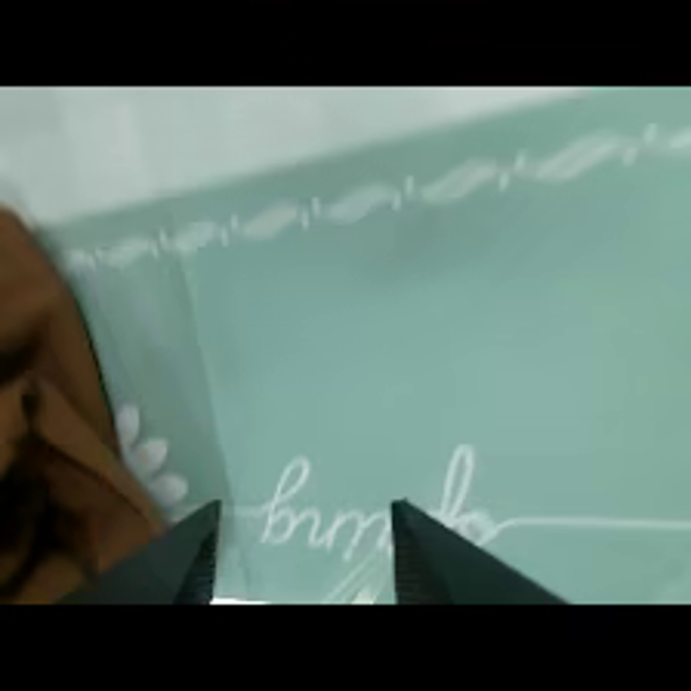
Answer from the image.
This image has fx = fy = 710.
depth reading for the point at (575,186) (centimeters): 20.9
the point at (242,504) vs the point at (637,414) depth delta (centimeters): 8.8
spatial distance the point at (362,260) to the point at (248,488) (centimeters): 11.1
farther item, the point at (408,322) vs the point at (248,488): point at (248,488)
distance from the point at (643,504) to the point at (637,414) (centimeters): 2.9
